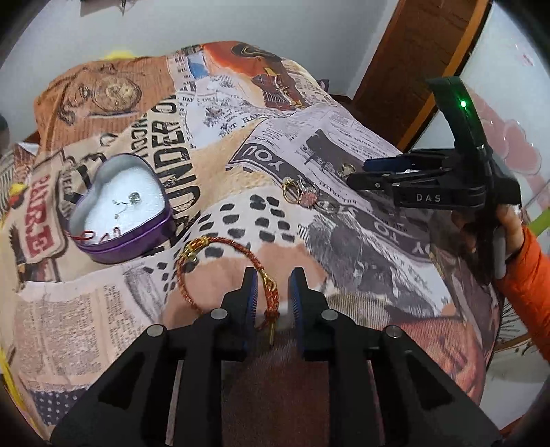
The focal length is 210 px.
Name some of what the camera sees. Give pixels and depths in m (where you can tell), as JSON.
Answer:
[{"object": "orange sleeve", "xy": [529, 275]}, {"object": "open purple heart-shaped tin", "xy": [137, 240], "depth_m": 0.137}, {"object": "red-and-gold braided bracelet", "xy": [220, 242]}]

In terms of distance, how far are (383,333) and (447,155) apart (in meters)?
0.206

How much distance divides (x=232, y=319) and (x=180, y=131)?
9.63 inches

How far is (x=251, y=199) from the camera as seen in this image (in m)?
0.153

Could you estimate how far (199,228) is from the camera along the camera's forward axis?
0.462 feet

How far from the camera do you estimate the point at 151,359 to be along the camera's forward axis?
0.162 ft

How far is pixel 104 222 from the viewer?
13.6 centimetres

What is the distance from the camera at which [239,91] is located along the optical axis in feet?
1.115

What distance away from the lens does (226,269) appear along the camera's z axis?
0.120 metres

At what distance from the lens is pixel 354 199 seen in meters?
0.190

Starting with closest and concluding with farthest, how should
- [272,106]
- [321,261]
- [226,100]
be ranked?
[321,261] → [226,100] → [272,106]

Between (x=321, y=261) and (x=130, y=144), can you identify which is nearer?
(x=321, y=261)

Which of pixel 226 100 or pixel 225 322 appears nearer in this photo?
pixel 225 322

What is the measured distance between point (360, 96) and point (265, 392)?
2278 millimetres

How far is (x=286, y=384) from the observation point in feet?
0.263

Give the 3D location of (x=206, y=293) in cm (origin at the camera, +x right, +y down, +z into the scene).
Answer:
(-3.9, 4.0, 10.9)

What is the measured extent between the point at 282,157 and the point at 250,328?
15.3 centimetres

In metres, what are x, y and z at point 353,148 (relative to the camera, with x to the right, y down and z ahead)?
(0.109, -0.103, 0.270)
